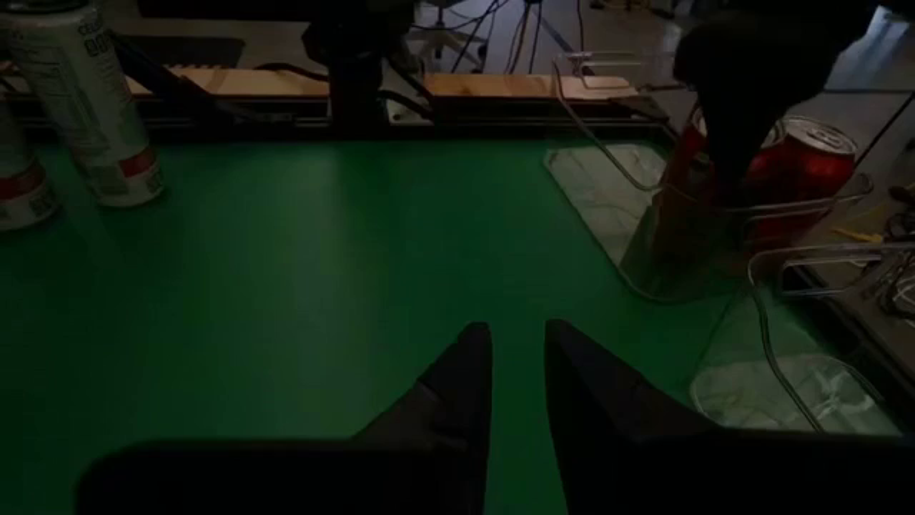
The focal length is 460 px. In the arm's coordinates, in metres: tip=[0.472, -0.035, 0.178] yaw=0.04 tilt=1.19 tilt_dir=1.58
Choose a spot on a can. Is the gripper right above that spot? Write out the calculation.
Can: at (55, 36)
Where the gripper would land: below the image
Offset right in the image ~ -0.271 m
Offset up in the image ~ 0.247 m
Image right, in the arm's axes = (cos(yaw), sin(yaw)) = (cos(0.04), sin(0.04)) = (0.999, 0.040)
Image up, in the arm's axes = (-sin(yaw), cos(yaw)) = (-0.040, 0.999)
Move = offset right * image right + offset up * image up = -0.271 * (0.999, 0.040) + 0.247 * (-0.040, 0.999) = (-0.281, 0.236) m
New position = tip + move = (0.472, -0.035) + (-0.281, 0.236) = (0.191, 0.201) m
Distance to move = sqrt((-0.281)**2 + 0.236**2) = 0.367 m
Lined up (within 0.02 m)? 0.367 >= 0.02, so no
